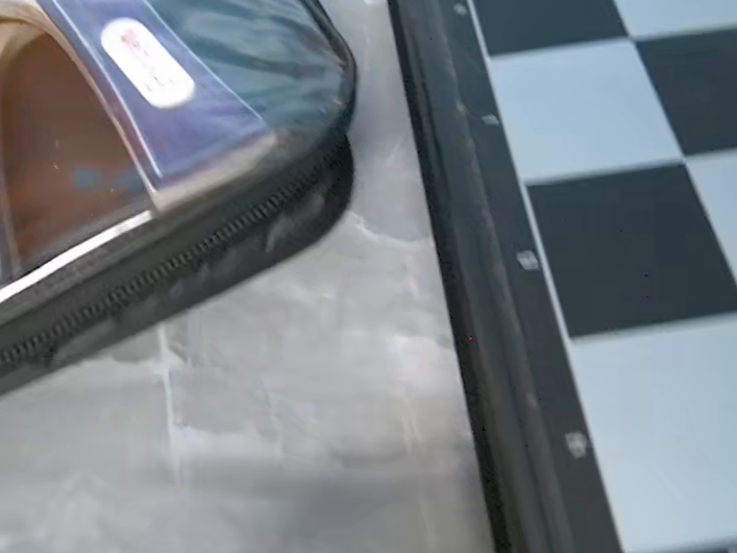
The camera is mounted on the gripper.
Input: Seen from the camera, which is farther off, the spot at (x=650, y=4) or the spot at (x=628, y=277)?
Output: The spot at (x=650, y=4) is further.
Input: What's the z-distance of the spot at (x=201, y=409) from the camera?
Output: It's about 6.7 inches away.
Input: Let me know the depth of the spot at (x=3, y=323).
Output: Looks like 6.4 inches.
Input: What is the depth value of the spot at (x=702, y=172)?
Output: About 5.8 inches.
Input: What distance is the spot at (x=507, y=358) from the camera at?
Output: 5.1 inches, roughly.
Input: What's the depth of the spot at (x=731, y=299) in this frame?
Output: 5.2 inches.
